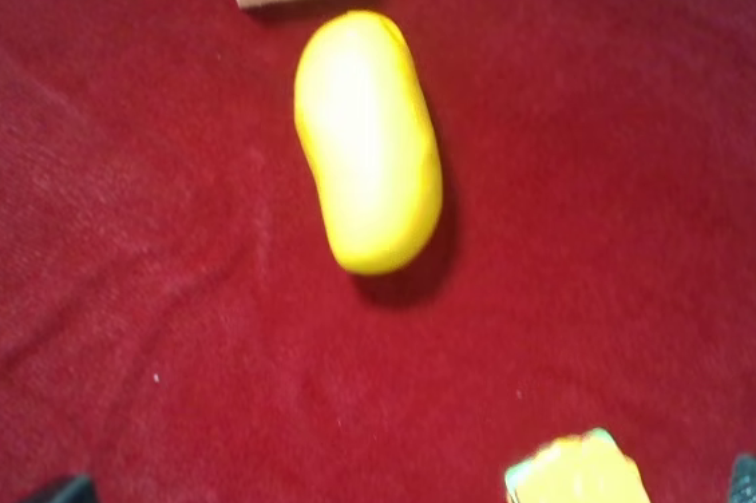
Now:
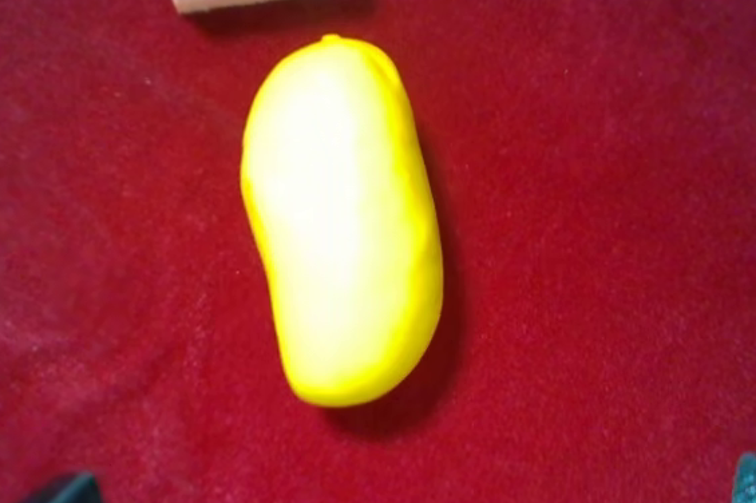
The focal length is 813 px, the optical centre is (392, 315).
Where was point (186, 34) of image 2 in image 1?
[246, 23]
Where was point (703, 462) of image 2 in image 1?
[640, 317]
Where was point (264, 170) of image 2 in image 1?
[313, 102]
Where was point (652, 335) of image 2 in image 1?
[598, 227]
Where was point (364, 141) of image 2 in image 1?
[383, 78]
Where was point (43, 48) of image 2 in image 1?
[141, 36]
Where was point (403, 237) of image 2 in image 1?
[413, 145]
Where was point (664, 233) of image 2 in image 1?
[603, 153]
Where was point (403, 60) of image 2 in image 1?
[405, 36]
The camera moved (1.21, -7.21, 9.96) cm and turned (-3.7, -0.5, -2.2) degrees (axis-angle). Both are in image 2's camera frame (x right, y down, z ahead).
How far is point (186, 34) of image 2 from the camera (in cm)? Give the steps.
In image 1: (246, 23)
Lens distortion: small
With the camera's turn undone = (246, 23) rotated by (3.7, 0.5, 2.2) degrees = (262, -43)
Shift in y = -43 - 34 = -77 px
Pixels from centre = -43 - 315 = -358 px
Depth = (focal length * move down - pixels from centre * move ahead) / shift = (813 * (-7.21) - (-358) * 9.96) / (-77) = (-5861.73 - (-3565.68)) / (-77) = -2296.05 / (-77) = 29.8 cm
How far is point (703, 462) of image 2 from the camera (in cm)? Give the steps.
In image 1: (640, 317)
Lens distortion: small
With the camera's turn undone = (640, 317) rotated by (3.7, 0.5, 2.2) degrees = (649, 274)
Shift in y = 274 - 462 = -188 px
Pixels from centre = 274 - 315 = -41 px
Depth = (focal length * move down - pixels from centre * move ahead) / shift = (813 * (-7.21) - (-41) * 9.96) / (-188) = (-5861.73 - (-408.36)) / (-188) = -5453.37 / (-188) = 29.0 cm
